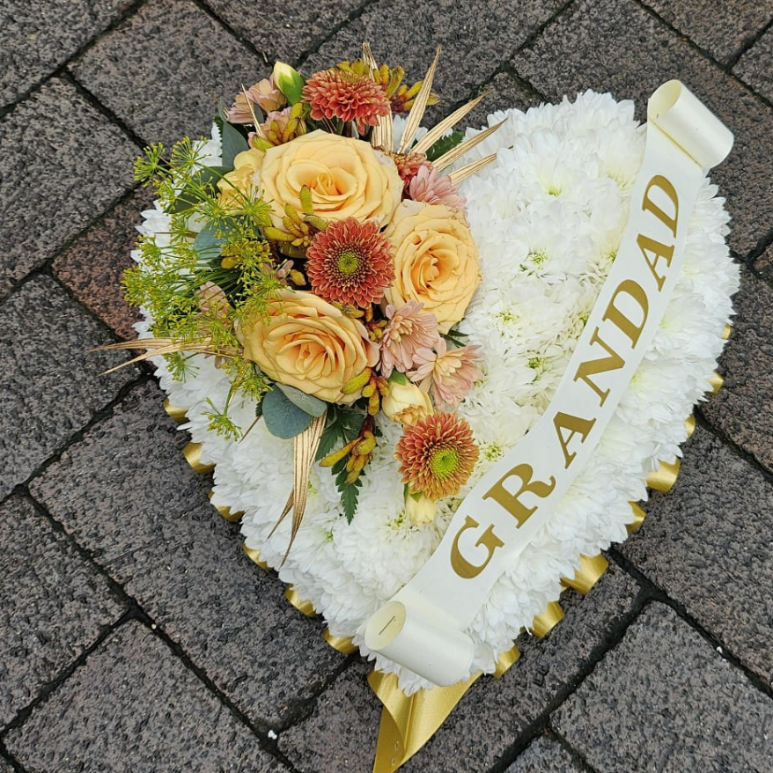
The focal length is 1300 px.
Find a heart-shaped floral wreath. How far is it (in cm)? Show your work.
Pixel: (408, 331)
Edges: (140, 165), (648, 477)
Apparent size = √((648 - 140)² + (477 - 165)²) = 596 px
Actual size ≈ 30.9 cm
Distance from the camera = focal length · actual size / apparent size = 1300 · 30.9 / 596 = 67.4 cm
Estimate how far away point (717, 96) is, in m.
0.92
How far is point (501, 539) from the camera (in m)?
0.67
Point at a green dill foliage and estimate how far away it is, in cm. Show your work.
Pixel: (205, 268)
Edges: (185, 138), (231, 438)
Apparent size = √((231 - 185)² + (438 - 138)²) = 304 px
Actual size ≈ 14.9 cm
Distance from the camera = focal length · actual size / apparent size = 1300 · 14.9 / 304 = 63.7 cm
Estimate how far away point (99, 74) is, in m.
0.90
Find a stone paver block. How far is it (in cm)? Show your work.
Pixel: (185, 560)
Edges: (85, 438), (299, 698)
Apparent size = √((299 - 85)² + (698 - 438)²) = 337 px
Actual size ≈ 21.4 cm
Distance from the camera = focal length · actual size / apparent size = 1300 · 21.4 / 337 = 82.6 cm
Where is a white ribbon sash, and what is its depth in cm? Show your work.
Pixel: (569, 412)
Edges: (417, 671), (715, 119)
Apparent size = √((715 - 417)² + (671 - 119)²) = 627 px
Actual size ≈ 32.3 cm
Distance from the camera = focal length · actual size / apparent size = 1300 · 32.3 / 627 = 67.0 cm
